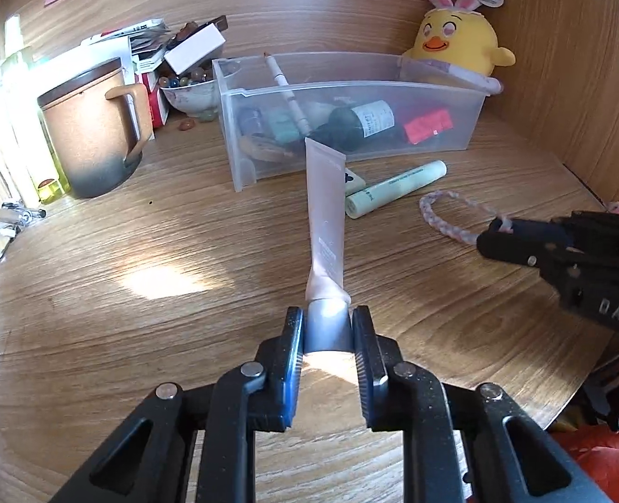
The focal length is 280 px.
Is the spot at (367, 343) at a shallower depth than the yellow plush chick at (457, 43)? Reply YES or NO.
YES.
Can you measure the spot at (129, 102) to the yellow plush chick at (457, 43)? (in centimeters) No need to be exact.
41
What's the z-distance of the spot at (129, 102) from the camera? (in centimeters) No need to be exact.
18
